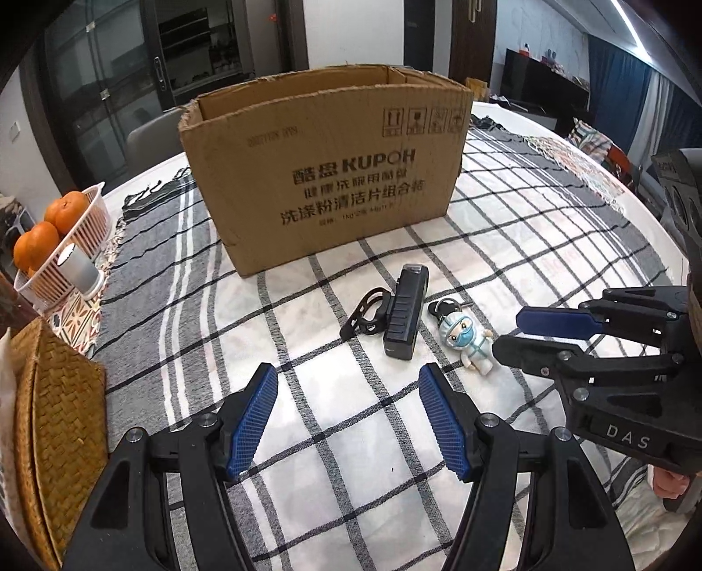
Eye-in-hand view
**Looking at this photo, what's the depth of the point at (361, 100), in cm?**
around 14.4 centimeters

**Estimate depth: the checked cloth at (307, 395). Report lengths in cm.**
around 17.6 centimeters

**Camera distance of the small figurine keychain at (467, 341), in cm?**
around 17.0 centimeters

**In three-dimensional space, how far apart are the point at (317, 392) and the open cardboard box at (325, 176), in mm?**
around 156 millimeters

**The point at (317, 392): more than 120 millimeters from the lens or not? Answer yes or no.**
yes

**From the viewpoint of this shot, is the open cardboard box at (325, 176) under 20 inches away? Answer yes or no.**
yes

